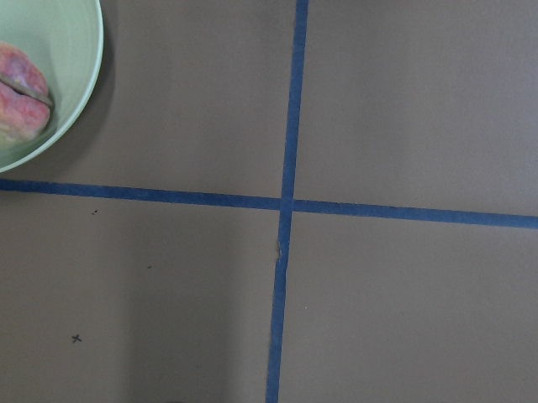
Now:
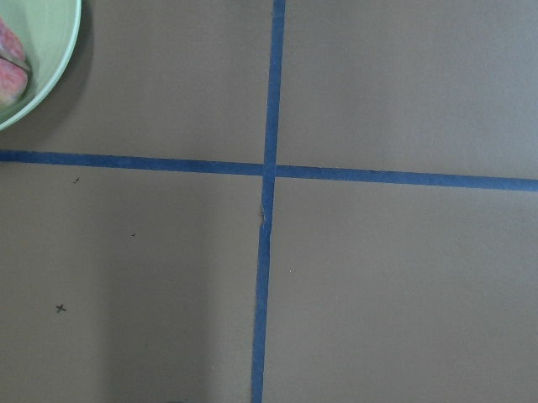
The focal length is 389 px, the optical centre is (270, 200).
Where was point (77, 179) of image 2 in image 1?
[96, 210]
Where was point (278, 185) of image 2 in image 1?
[295, 220]
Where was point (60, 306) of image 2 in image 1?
[76, 337]
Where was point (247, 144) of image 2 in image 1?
[265, 178]
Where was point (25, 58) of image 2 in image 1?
[48, 93]
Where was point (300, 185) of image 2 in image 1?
[318, 221]
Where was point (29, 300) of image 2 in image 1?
[47, 329]
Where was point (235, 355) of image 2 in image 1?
[249, 392]
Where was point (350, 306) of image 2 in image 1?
[368, 346]
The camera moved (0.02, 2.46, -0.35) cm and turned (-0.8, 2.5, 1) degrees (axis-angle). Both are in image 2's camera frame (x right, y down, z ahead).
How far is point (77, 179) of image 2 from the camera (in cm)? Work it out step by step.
Match in image 1: (96, 210)
Lens distortion: small
Corrected for the turn = (96, 210) rotated by (0.8, -2.5, -1) degrees = (75, 208)
Parallax in y = 208 - 179 = 29 px
Pixels from centre = 208 - 200 = 8 px
Depth = (focal length × move down - pixels from centre × move ahead) / parallax = (389 × 2.46 - 8 × (-0.35)) / 29 = (956.94 - (-2.8)) / 29 = 959.74 / 29 = 33.1 cm
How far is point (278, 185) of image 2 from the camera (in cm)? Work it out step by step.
Match in image 1: (295, 220)
Lens distortion: small
Corrected for the turn = (295, 220) rotated by (0.8, -2.5, -1) degrees = (278, 214)
Parallax in y = 214 - 185 = 29 px
Pixels from centre = 214 - 200 = 14 px
Depth = (focal length × move down - pixels from centre × move ahead) / parallax = (389 × 2.46 - 14 × (-0.35)) / 29 = (956.94 - (-4.9)) / 29 = 961.84 / 29 = 33.2 cm
